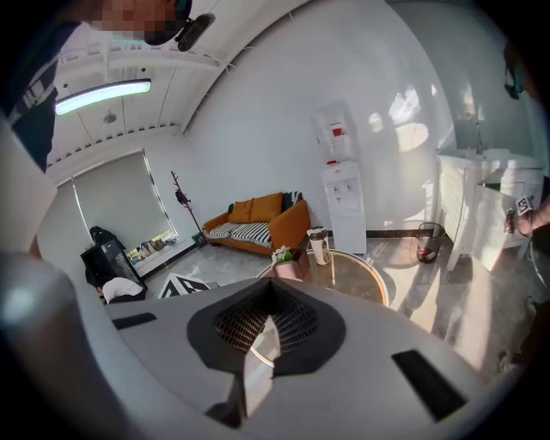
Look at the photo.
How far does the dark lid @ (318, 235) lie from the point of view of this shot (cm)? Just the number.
54.5
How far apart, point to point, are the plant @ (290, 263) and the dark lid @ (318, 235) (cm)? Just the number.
17.2
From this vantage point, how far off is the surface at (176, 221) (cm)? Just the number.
249.2
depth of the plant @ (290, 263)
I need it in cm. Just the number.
54.1
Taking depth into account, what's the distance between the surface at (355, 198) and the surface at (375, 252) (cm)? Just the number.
61.6
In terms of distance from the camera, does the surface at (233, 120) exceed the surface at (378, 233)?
Yep.
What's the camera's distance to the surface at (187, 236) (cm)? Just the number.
262.7
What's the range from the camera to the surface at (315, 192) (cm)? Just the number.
144.7
